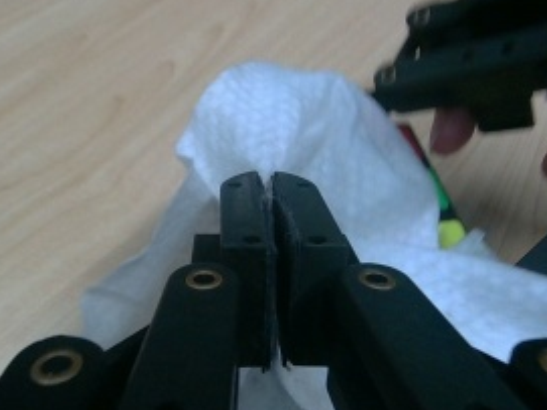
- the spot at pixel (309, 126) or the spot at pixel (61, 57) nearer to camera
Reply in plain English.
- the spot at pixel (309, 126)
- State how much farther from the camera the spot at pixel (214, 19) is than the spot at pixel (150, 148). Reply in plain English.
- Roughly 6.3 cm.
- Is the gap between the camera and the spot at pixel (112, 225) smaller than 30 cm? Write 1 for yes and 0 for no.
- 1
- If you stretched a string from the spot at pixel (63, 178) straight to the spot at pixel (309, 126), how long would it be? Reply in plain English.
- About 14.8 cm.
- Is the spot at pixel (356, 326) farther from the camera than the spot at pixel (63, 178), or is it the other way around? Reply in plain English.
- The spot at pixel (63, 178) is further away.
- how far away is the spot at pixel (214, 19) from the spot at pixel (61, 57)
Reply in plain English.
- That's roughly 10.6 cm.
